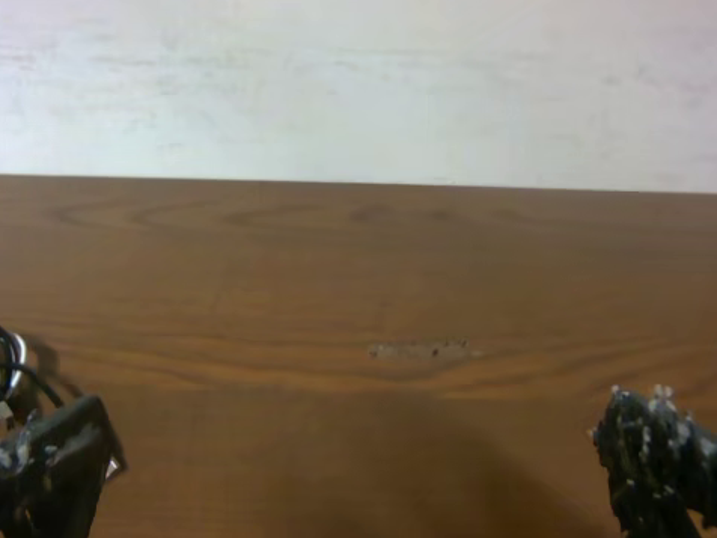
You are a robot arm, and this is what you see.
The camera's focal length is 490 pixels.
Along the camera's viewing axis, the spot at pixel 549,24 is 52 cm out.
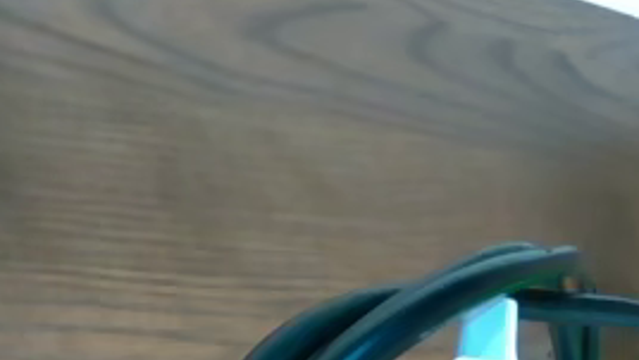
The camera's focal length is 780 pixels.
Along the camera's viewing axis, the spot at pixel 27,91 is 37 cm out.
